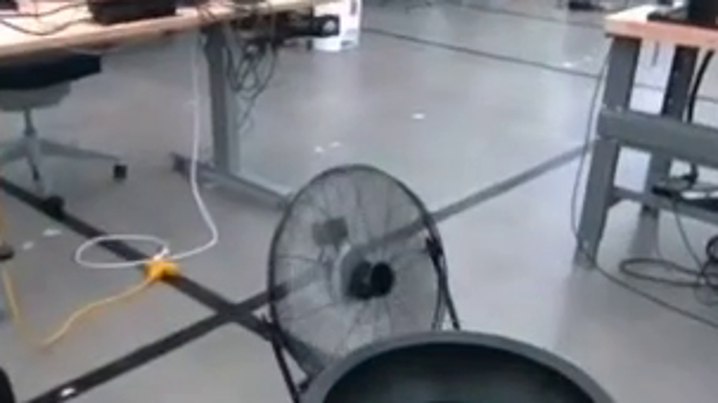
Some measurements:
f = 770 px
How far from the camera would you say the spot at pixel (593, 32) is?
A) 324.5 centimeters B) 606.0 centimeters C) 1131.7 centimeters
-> B) 606.0 centimeters
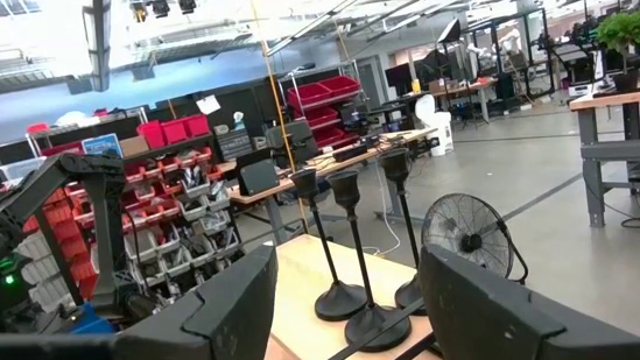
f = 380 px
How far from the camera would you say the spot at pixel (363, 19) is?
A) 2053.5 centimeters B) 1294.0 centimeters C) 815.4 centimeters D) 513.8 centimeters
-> D) 513.8 centimeters
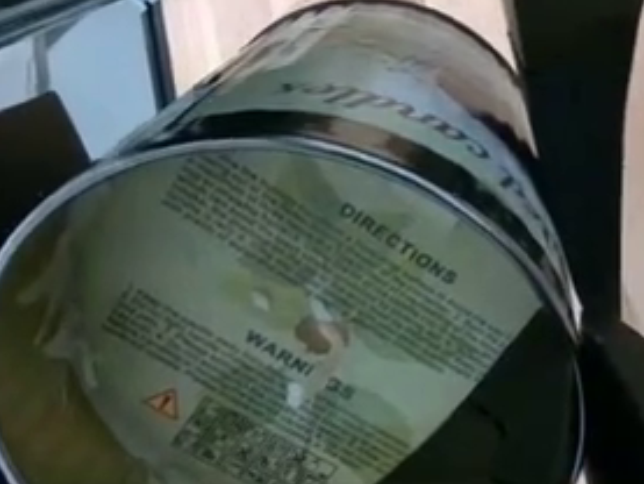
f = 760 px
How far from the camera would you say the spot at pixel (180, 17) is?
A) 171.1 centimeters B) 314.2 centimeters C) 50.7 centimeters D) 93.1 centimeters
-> C) 50.7 centimeters
